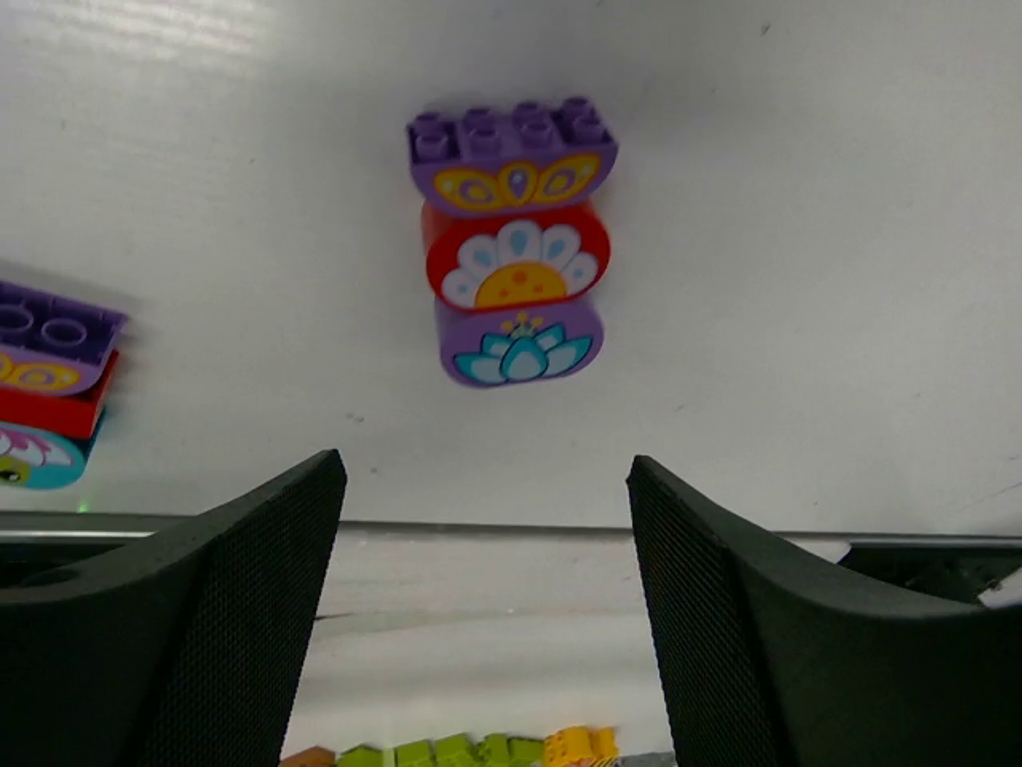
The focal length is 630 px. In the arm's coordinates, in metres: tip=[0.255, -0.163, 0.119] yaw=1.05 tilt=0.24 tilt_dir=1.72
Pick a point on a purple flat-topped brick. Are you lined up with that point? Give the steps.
Purple flat-topped brick: pixel (58, 342)
Where the gripper would land: (448, 277)
Error right in the picture ≈ -0.137 m
Error up in the picture ≈ -0.021 m
Picture right, in the arm's axes = (cos(yaw), sin(yaw)) = (cos(1.05), sin(1.05)) = (0.498, 0.867)
Picture up, in the arm's axes = (-sin(yaw), cos(yaw)) = (-0.867, 0.498)
Move = error right × picture right + error up × picture up = -0.137 × (0.498, 0.867) + (-0.021) × (-0.867, 0.498) = (-0.050, -0.129) m
Goal = tip + move = (0.255, -0.163) + (-0.050, -0.129) = (0.205, -0.292) m
Distance to move = √((-0.050)² + (-0.129)²) = 0.138 m
Lined up (within 0.02 m)? 0.138 ≥ 0.02, so no
